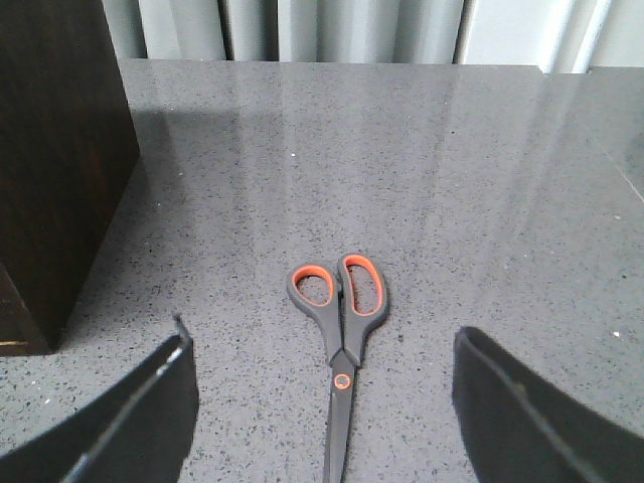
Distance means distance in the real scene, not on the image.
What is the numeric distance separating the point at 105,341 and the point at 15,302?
65 mm

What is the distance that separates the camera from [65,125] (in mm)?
348

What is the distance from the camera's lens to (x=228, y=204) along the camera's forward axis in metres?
0.462

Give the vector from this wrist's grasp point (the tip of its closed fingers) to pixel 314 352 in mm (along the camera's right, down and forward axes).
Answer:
(-9, 53, 226)

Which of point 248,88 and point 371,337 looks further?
point 248,88

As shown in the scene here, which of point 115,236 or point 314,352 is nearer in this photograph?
point 314,352

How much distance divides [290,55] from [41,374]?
52.8cm

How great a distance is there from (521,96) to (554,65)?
0.106 meters

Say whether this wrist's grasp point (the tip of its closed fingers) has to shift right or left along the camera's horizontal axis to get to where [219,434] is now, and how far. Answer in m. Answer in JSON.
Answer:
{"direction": "left", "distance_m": 0.064}

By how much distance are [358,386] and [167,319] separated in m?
0.146

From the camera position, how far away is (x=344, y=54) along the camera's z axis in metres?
0.715

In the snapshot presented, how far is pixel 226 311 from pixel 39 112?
180 mm

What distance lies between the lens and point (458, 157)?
0.534 meters

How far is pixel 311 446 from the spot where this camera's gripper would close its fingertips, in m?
0.202

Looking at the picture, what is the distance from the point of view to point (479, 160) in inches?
20.89

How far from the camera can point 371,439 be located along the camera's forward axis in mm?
299

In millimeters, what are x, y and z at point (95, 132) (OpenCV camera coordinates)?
(-186, -79, 401)

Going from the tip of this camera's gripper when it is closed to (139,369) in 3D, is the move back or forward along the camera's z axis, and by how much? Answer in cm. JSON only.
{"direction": "back", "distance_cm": 2.3}

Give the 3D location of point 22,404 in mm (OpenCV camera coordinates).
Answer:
(-188, 107, 307)

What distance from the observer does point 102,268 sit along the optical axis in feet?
1.294

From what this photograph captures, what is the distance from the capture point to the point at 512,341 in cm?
35.5

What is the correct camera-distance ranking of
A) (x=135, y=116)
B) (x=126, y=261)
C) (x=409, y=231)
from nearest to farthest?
(x=126, y=261), (x=409, y=231), (x=135, y=116)

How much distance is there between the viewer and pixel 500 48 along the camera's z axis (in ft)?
2.284

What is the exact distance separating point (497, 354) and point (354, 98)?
569mm

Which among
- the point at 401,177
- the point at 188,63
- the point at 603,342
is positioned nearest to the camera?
the point at 603,342

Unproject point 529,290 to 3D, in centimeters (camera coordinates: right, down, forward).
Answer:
(16.1, 4.7, 39.2)
